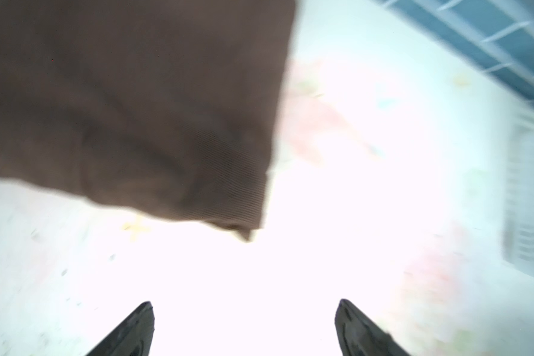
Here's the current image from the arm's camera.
[request] What is the fingertip distance to the trousers at x=134, y=105?
[1] 14.8 centimeters [2] 3.2 centimeters [3] 8.8 centimeters [4] 5.3 centimeters
[reply] 1
